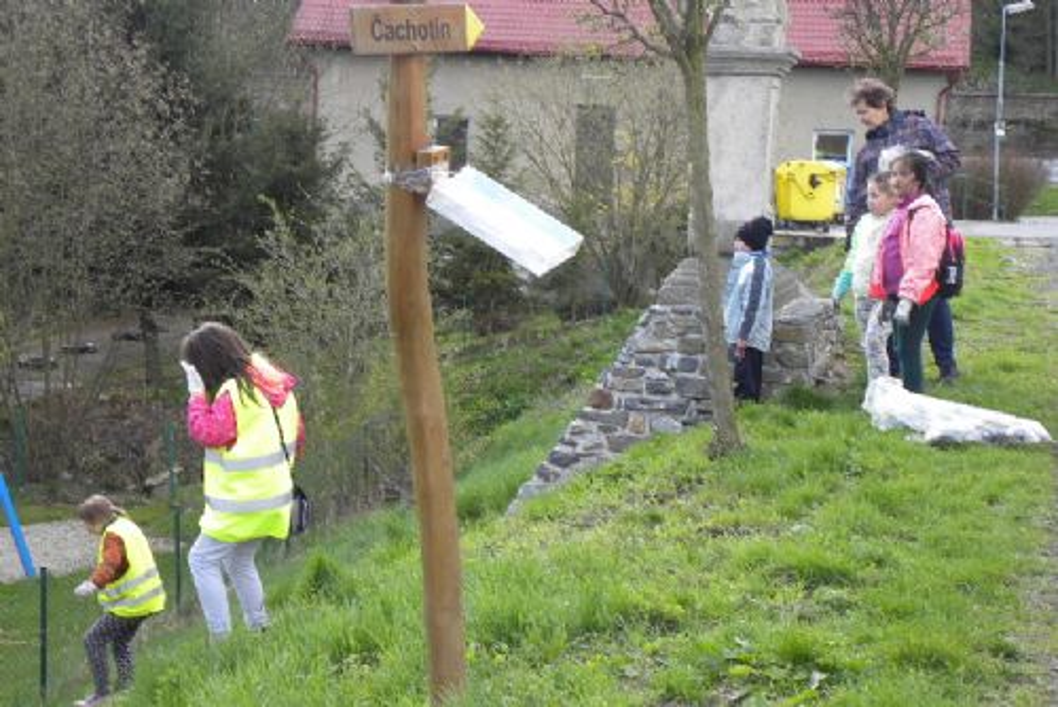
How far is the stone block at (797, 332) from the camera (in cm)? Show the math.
Edges: (773, 335), (816, 332)
Real span ≈ 28.3 cm
Span in pixels = √((816 - 773)² + (335 - 332)²) = 43 px
Focal length ≈ 1480 px
Depth = focal length × real span / span in pixels = 1480 × 28.3 / 43 = 974.0 cm
